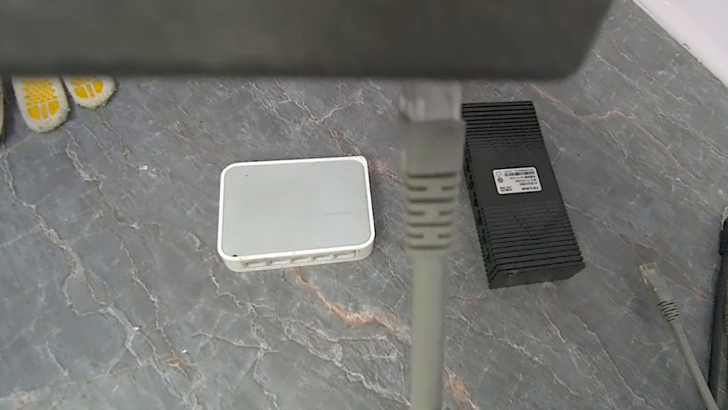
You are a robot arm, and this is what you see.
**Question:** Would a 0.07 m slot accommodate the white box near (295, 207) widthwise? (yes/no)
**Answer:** No.

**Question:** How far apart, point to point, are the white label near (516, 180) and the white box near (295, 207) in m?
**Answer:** About 0.167 m apart.

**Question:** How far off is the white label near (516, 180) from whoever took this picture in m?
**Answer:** 0.362 m from the camera.

